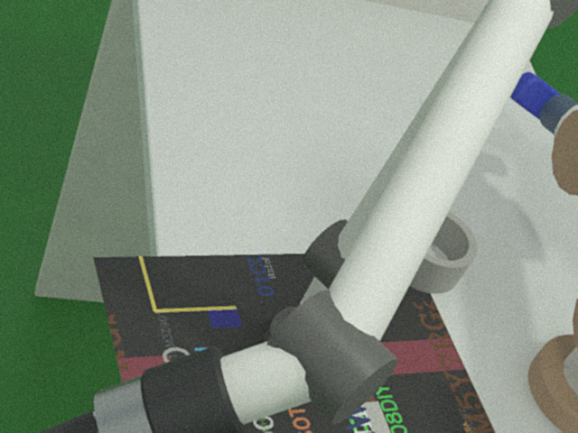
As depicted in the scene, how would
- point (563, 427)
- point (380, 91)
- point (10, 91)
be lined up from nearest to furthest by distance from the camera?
point (563, 427) < point (380, 91) < point (10, 91)

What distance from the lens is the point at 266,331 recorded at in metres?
1.137

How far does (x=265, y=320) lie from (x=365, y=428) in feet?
0.509

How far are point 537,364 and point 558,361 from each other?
0.024m

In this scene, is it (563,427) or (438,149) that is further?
(563,427)

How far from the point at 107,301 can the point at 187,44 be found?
0.461 m

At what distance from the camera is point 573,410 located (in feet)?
3.795

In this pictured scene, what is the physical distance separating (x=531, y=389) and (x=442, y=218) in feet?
1.674

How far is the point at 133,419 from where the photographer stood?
0.699m

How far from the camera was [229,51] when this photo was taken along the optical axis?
144.9 centimetres

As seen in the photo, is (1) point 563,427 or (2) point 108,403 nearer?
(2) point 108,403

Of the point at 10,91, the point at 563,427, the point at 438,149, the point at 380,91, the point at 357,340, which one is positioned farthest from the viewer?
the point at 10,91

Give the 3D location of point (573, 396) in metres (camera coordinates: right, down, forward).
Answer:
(0.309, 0.195, 1.171)

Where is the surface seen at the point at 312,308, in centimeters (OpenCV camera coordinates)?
(1.5, 6.0, 70.7)

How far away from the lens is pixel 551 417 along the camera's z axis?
1175 mm

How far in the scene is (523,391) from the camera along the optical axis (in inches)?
47.25

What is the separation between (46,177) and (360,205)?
4.651 feet

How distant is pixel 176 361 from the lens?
28.31 inches

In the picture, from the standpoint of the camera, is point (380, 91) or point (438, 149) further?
point (380, 91)

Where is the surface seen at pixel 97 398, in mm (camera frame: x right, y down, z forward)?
(-126, 120, 714)

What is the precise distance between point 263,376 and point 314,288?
0.344 metres

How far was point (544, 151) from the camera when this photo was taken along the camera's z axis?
60.38 inches

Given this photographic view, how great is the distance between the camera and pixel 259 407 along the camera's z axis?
2.317ft
